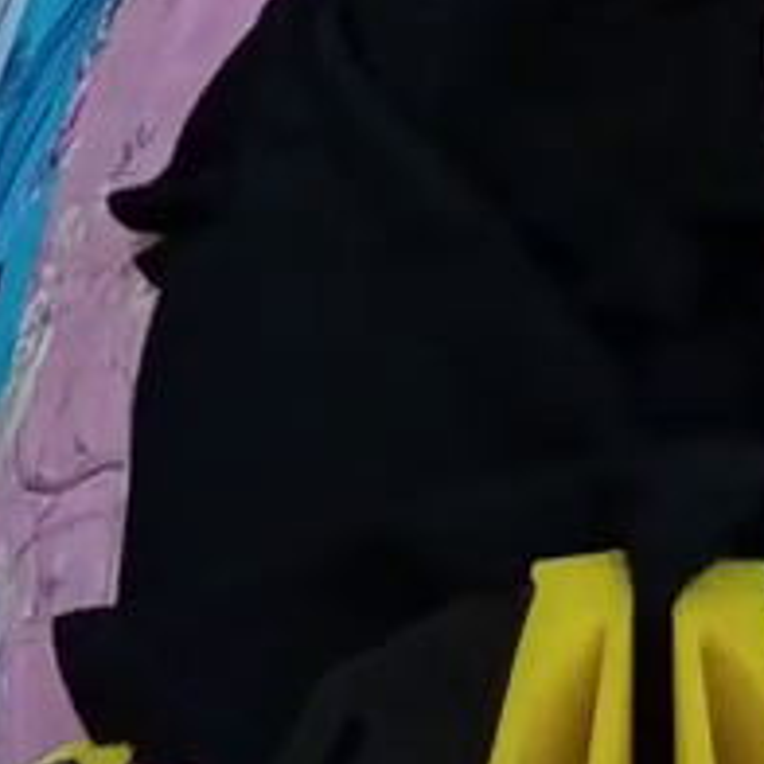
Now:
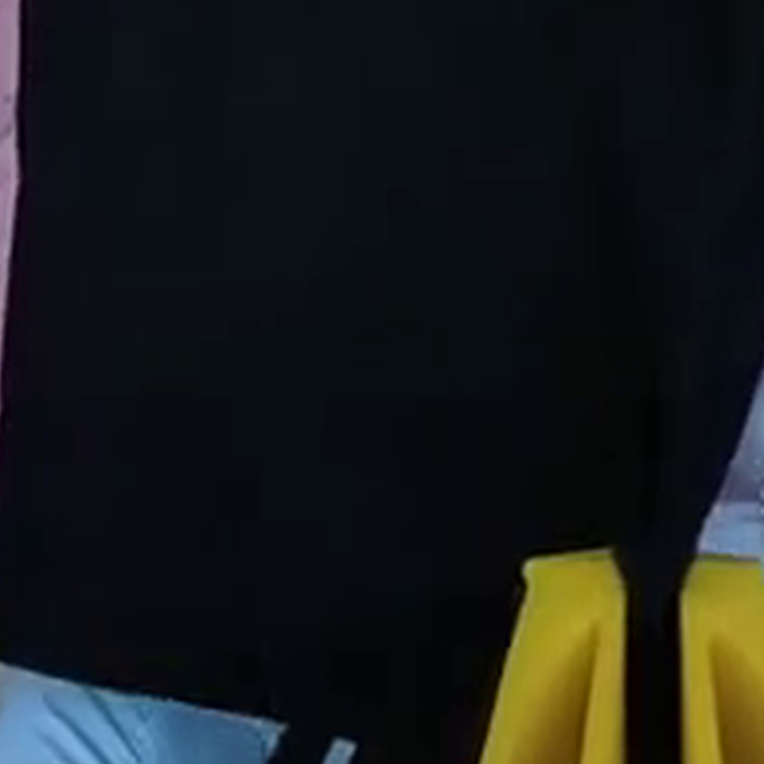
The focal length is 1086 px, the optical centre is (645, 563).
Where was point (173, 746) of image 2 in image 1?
out of view
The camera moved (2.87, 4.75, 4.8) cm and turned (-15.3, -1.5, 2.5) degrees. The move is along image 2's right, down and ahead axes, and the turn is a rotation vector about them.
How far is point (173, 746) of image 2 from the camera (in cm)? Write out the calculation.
In image 1: out of view, so can't triangulate
Depth by eye ≈ 49.9 cm
